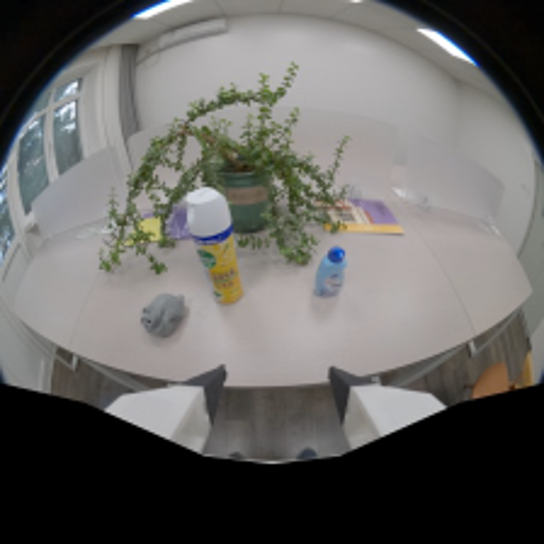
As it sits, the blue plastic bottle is eleven centimetres tall.
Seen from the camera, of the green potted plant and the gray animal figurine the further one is the green potted plant.
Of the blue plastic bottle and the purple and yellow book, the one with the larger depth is the purple and yellow book.
